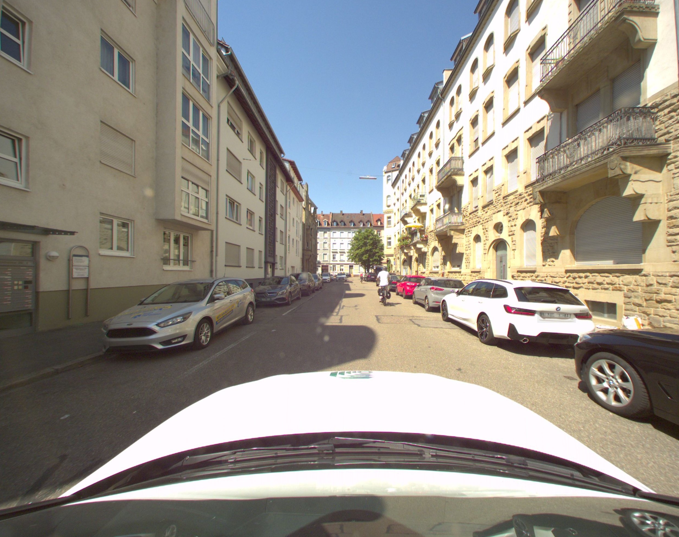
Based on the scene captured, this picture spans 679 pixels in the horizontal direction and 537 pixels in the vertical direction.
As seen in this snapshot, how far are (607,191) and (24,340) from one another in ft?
50.7

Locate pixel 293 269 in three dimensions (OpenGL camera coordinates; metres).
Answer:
(-6.35, -0.13, -37.41)

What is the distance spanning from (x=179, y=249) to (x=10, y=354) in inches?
286

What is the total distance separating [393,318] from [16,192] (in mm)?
10088

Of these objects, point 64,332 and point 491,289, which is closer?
point 491,289

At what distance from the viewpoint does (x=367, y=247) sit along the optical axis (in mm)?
53981

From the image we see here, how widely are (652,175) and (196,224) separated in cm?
1493

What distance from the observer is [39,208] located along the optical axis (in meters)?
6.73

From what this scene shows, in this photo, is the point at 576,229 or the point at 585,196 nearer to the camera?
the point at 585,196

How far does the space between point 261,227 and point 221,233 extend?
7.61 m

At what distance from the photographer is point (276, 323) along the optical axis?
318 inches

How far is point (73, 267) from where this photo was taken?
292 inches

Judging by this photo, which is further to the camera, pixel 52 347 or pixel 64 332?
pixel 64 332

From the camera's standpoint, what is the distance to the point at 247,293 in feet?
27.0

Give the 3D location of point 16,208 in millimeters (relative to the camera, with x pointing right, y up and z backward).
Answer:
(-7368, 1340, -6301)

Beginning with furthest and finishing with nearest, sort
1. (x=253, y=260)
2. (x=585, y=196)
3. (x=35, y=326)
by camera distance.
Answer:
(x=253, y=260) > (x=585, y=196) > (x=35, y=326)

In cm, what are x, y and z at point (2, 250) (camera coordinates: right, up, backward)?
(-838, 43, -686)

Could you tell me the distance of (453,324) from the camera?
8.05m

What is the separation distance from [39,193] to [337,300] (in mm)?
11219

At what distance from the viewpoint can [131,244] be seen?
9.42m

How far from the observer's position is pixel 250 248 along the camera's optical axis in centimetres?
2012

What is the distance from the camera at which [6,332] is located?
6180 mm

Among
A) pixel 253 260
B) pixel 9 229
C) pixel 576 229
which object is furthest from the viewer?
pixel 253 260
